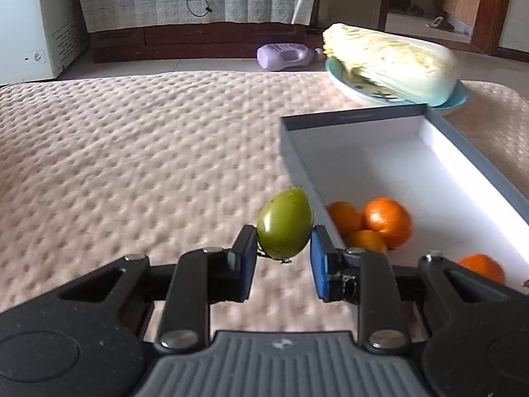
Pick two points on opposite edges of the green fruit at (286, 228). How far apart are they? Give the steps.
Real size ≈ 2.8 cm
Opposite edges: (275, 195), (295, 256)
Size in the image = sqrt((295 - 275)^2 + (256 - 195)^2) = 64 px
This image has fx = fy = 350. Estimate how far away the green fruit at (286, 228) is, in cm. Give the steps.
Depth = focal length * real size / size in the image = 350 * 2.8 / 64 = 15.3 cm
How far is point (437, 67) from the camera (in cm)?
40.7
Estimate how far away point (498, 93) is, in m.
0.528
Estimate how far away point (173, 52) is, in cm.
170.9
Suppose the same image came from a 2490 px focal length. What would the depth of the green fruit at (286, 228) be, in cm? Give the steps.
Depth = focal length * real size / size in the image = 2490 * 2.8 / 64 = 108.9 cm
